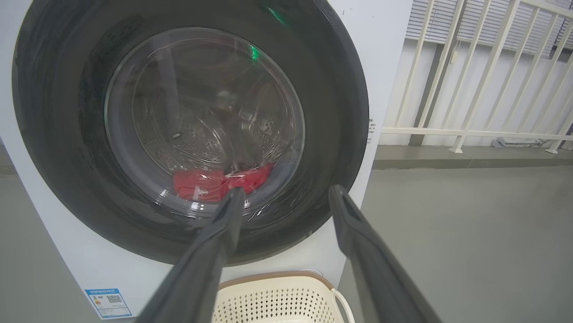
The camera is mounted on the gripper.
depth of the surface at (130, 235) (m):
0.349
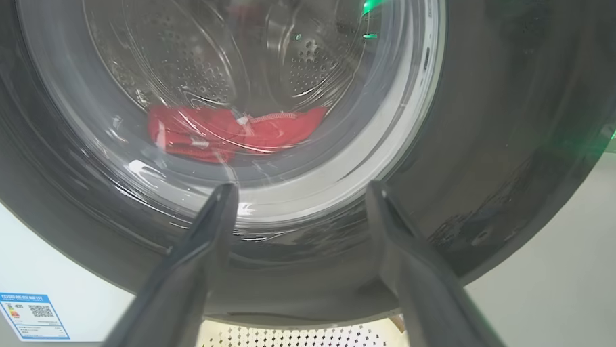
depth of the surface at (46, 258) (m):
0.373
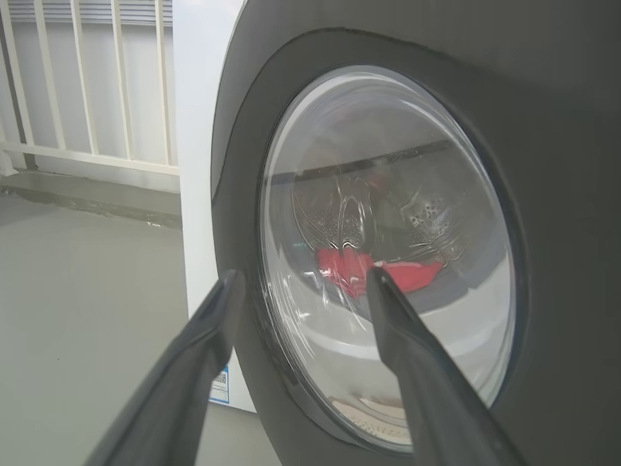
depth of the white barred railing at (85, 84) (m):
1.053
